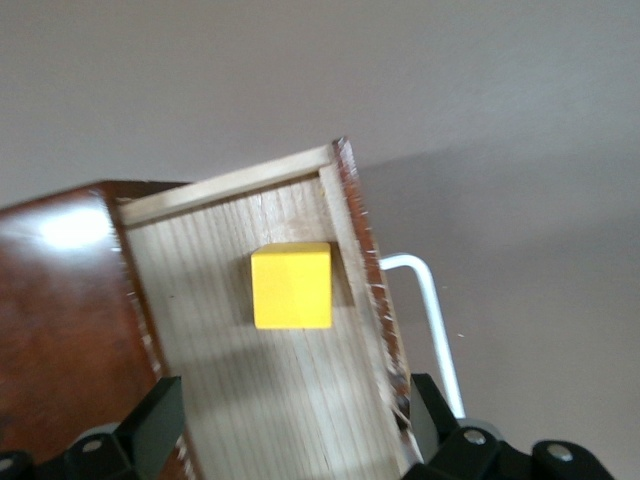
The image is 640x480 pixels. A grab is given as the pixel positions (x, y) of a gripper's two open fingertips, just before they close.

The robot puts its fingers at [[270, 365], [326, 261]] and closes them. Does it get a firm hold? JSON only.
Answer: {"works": false, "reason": "finger_hits_object"}

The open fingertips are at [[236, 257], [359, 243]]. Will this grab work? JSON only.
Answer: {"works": true}

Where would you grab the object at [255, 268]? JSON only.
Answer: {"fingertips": [[245, 283], [352, 281]]}

